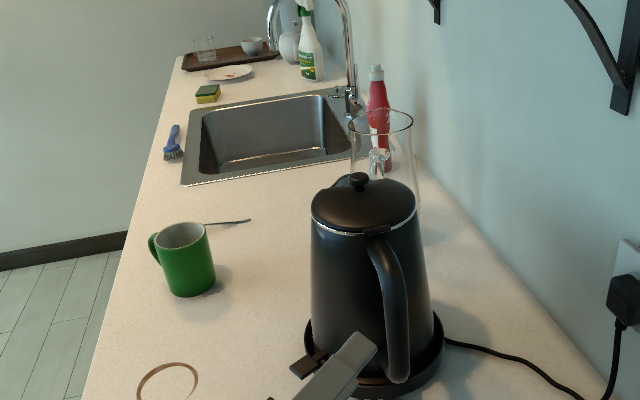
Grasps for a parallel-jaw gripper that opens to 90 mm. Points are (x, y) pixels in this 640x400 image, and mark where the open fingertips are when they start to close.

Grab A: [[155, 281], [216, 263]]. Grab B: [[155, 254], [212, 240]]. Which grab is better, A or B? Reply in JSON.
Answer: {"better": "B", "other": "misses"}

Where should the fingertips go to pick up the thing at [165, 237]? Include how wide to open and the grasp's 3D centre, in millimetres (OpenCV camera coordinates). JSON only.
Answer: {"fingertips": [[155, 259], [212, 242]], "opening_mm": 90, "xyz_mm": [-211, 79, 821]}

